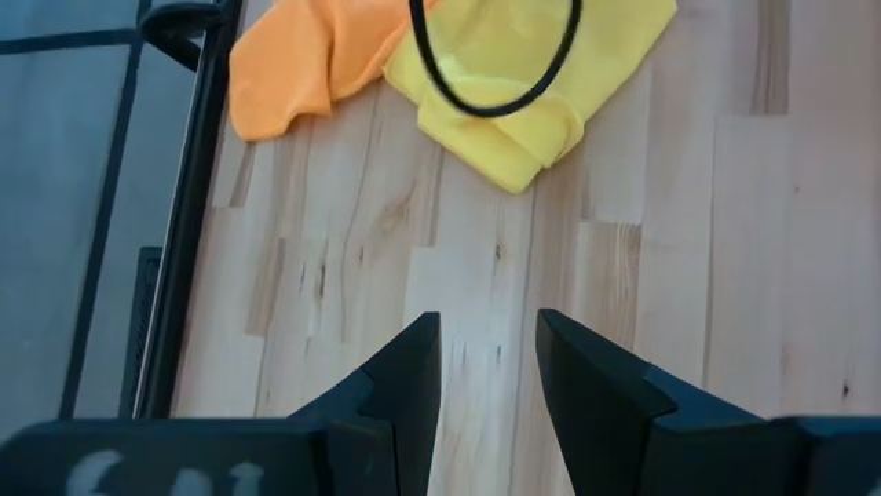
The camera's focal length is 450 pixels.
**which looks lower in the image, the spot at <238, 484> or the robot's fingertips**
the spot at <238, 484>

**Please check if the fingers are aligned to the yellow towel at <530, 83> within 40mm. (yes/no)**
no

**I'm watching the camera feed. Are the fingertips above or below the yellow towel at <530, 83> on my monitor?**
below

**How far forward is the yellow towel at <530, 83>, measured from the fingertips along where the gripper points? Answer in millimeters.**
267mm

